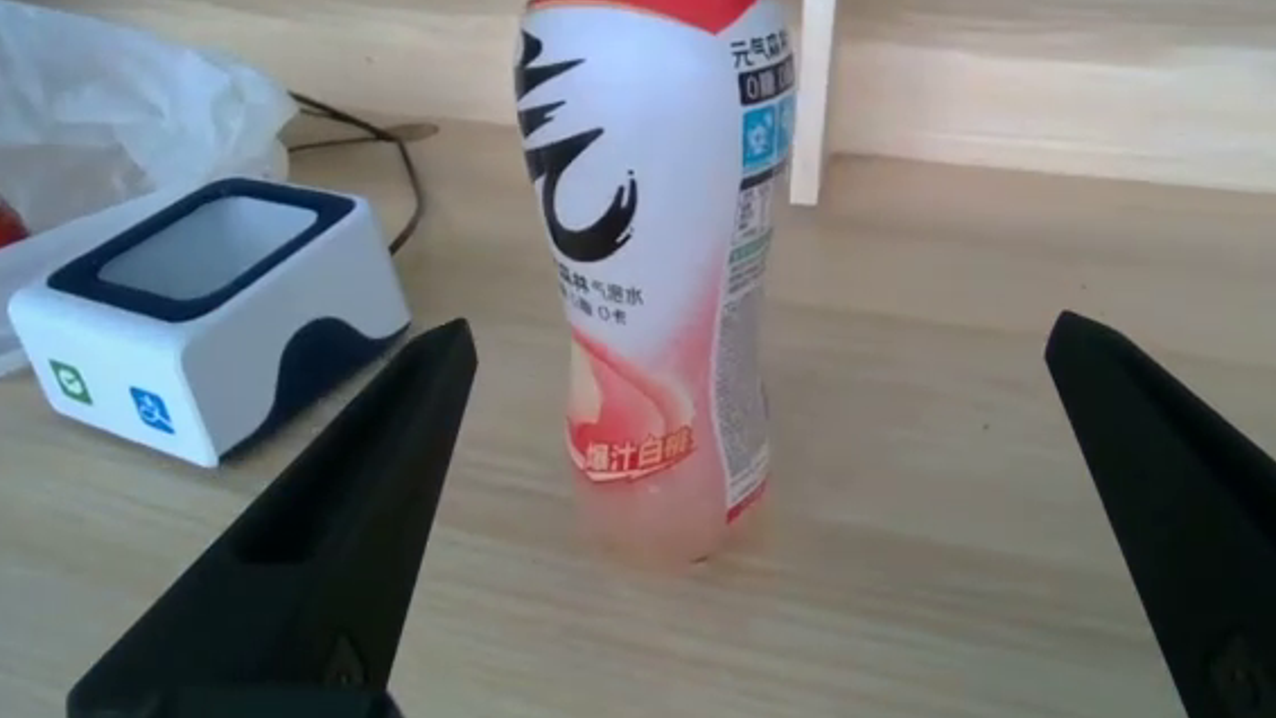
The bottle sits 0.167 metres from the camera.
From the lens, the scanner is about 0.257 metres away.
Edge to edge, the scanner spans 0.145 metres.
